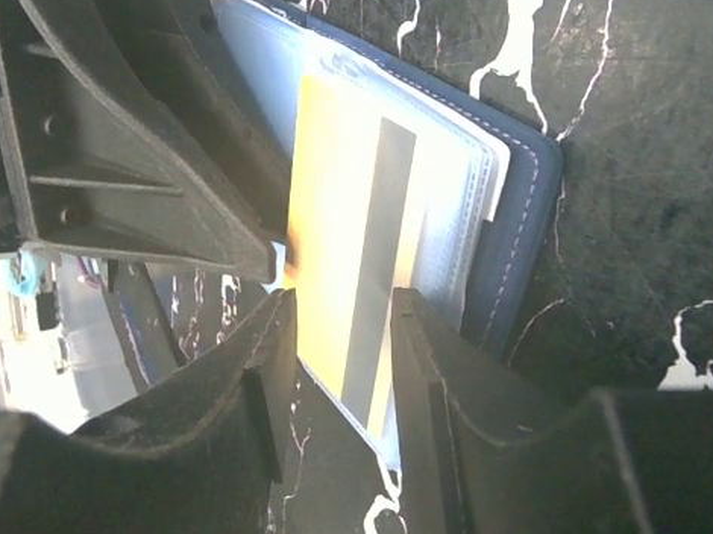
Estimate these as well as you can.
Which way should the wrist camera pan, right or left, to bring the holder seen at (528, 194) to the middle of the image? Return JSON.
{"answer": "right"}

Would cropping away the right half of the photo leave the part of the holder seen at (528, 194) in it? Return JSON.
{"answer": "no"}

